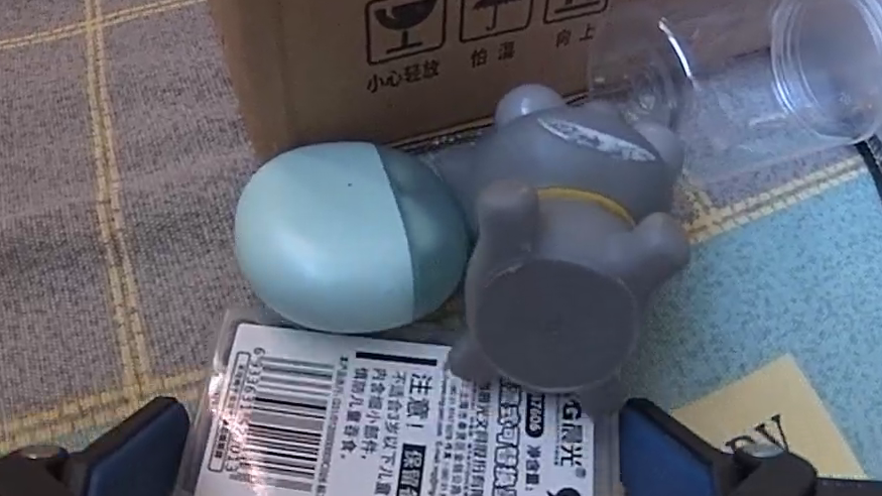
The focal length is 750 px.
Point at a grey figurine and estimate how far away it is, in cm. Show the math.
Position in the image: (565, 189)
Endpoints: (518, 382), (590, 101)
Apparent size = sqrt((590 - 518)**2 + (382 - 101)**2) = 290 px
True size ~ 6.0 cm
Distance = focal length * true size / apparent size = 750 * 6.0 / 290 = 15.5 cm
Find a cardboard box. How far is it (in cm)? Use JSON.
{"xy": [387, 16], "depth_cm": 16.8}
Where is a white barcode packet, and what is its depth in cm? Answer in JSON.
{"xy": [331, 453], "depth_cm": 14.2}
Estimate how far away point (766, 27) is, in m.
0.19
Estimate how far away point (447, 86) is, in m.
0.19
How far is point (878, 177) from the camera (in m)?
0.20
